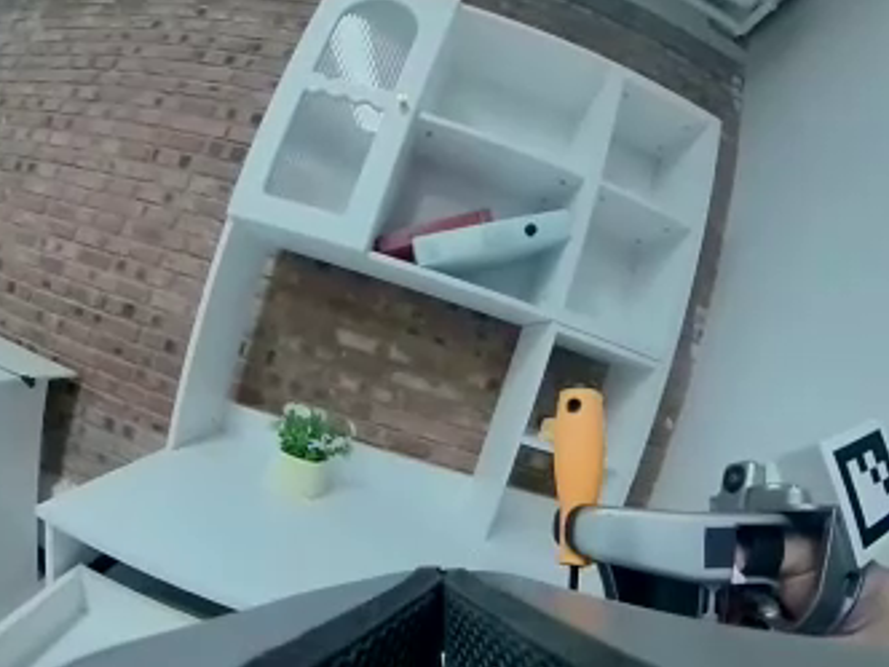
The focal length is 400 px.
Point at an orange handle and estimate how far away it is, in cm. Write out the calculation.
Location: (577, 427)
Edge pixels: (573, 389), (573, 566)
Apparent size = 566 - 389 = 177 px
Actual size ~ 9.0 cm
Distance from the camera = focal length * actual size / apparent size = 400 * 9.0 / 177 = 20.3 cm
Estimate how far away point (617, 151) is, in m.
1.04
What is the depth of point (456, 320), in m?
1.10
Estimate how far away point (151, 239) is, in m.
1.02
